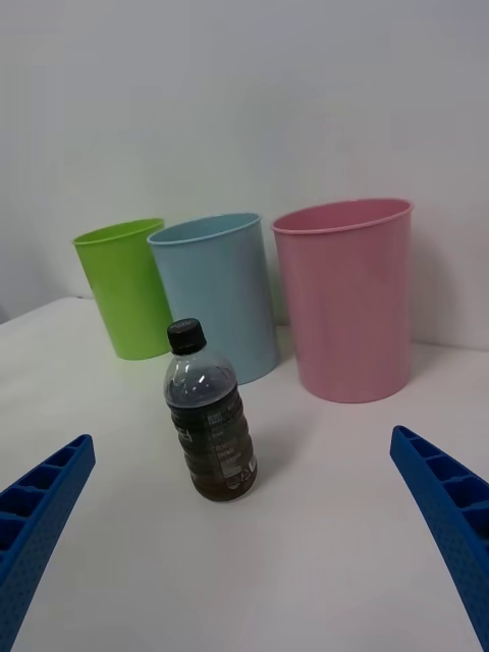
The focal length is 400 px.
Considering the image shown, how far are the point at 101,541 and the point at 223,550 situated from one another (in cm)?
12.2

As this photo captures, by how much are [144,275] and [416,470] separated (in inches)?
23.21

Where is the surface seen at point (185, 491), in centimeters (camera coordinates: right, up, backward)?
(-5.7, -17.0, -41.7)

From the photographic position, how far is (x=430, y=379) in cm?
51.3

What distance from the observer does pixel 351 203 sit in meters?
0.54

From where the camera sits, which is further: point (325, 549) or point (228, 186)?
point (228, 186)

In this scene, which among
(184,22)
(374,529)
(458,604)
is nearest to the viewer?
(458,604)

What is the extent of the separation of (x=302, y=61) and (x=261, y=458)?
0.49m

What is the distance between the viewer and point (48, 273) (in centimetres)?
113.6

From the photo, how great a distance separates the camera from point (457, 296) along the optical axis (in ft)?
1.75

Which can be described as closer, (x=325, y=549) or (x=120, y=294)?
(x=325, y=549)

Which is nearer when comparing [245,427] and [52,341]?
[245,427]

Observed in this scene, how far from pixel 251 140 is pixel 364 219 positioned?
21.0cm

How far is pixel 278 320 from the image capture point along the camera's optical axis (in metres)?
0.73

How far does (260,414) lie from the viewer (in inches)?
20.19

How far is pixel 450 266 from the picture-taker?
0.52 meters

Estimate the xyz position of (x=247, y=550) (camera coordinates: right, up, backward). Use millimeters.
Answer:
(6, -191, -343)

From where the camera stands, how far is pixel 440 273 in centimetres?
53.2

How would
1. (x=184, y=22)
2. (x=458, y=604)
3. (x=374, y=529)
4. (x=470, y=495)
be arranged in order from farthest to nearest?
(x=184, y=22) → (x=374, y=529) → (x=458, y=604) → (x=470, y=495)

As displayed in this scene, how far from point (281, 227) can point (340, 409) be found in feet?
0.79

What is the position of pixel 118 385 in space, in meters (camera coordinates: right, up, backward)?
(-0.196, -0.091, -0.647)

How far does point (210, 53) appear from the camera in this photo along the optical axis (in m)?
0.57

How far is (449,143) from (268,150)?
0.24 m
